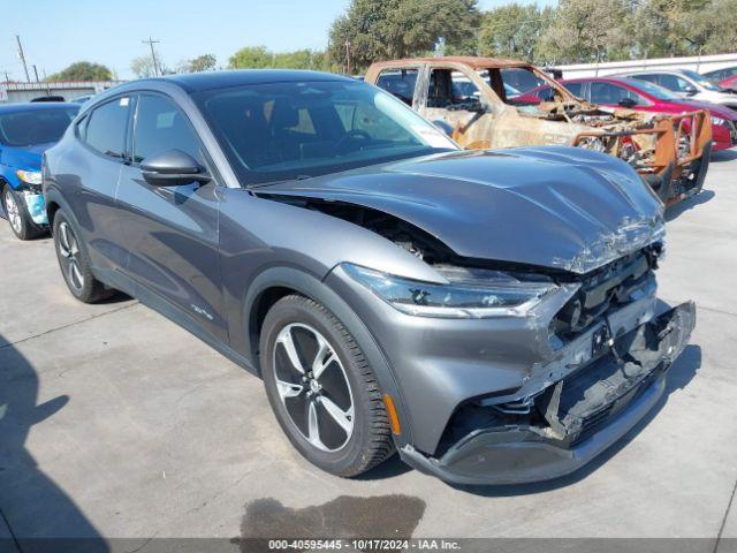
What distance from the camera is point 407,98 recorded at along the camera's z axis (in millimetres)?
8602

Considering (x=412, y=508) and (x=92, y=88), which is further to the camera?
(x=92, y=88)

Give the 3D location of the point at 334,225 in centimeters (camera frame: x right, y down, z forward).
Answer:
(-14, -21, 243)

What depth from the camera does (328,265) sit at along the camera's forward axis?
2363 mm

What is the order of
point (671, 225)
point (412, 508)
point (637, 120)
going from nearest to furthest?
point (412, 508) < point (671, 225) < point (637, 120)

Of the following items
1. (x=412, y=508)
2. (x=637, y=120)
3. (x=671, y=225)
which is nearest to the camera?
(x=412, y=508)

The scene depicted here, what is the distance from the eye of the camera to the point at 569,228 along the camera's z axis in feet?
7.79

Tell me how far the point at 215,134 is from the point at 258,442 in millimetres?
1588

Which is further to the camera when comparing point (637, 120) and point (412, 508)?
point (637, 120)

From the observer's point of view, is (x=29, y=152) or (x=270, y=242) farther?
(x=29, y=152)

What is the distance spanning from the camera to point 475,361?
7.02 ft

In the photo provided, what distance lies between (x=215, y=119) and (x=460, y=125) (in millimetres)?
5321

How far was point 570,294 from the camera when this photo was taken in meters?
2.23

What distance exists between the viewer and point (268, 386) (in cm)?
295

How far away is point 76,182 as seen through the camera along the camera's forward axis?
14.5ft

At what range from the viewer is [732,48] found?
43094 mm

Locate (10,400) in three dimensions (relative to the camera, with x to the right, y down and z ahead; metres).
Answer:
(-2.14, 0.74, 3.64)

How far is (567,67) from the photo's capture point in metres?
39.1

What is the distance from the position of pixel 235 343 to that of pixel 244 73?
1762mm

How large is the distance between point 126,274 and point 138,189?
71 cm

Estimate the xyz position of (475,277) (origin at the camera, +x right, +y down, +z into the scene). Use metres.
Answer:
(0.40, 0.00, 2.26)

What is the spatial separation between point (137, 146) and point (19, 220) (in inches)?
184

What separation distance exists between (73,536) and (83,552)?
0.13 metres
